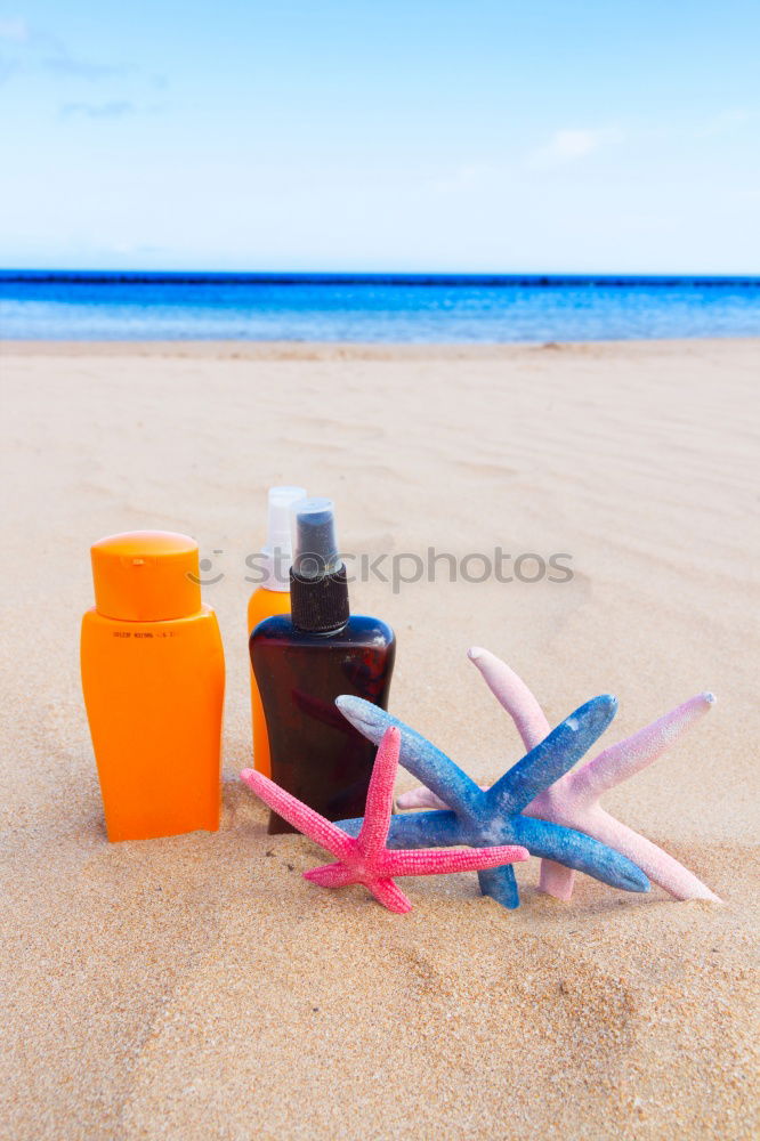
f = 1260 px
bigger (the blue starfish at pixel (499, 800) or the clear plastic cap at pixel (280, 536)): blue starfish
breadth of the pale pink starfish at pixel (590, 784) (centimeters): 15.7
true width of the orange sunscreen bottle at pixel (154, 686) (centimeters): 6.9
